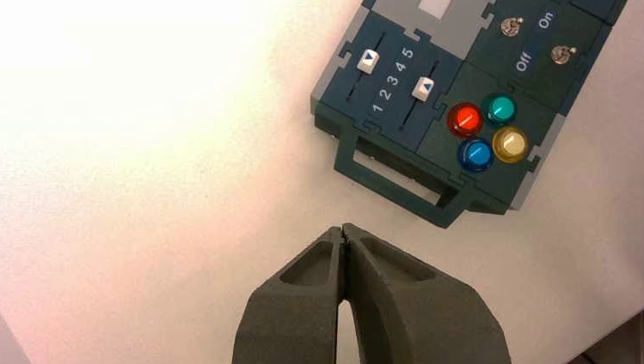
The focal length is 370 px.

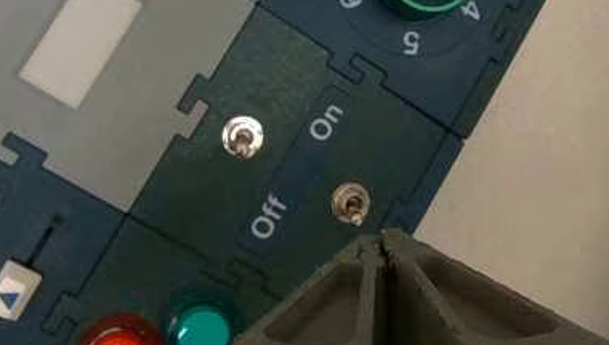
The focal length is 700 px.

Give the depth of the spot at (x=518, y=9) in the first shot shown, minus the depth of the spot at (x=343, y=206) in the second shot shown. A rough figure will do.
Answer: 5 cm
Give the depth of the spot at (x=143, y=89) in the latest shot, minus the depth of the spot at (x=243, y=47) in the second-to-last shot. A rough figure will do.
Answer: -15 cm
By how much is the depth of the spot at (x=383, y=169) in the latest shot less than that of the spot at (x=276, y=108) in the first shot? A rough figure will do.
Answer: 13 cm
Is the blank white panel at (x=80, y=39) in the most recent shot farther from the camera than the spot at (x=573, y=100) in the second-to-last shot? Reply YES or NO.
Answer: NO
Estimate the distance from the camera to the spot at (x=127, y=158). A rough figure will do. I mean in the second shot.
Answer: 27 cm
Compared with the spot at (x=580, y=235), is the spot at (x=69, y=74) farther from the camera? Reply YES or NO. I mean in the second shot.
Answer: NO
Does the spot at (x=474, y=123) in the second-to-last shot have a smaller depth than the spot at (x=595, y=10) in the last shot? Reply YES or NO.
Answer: YES
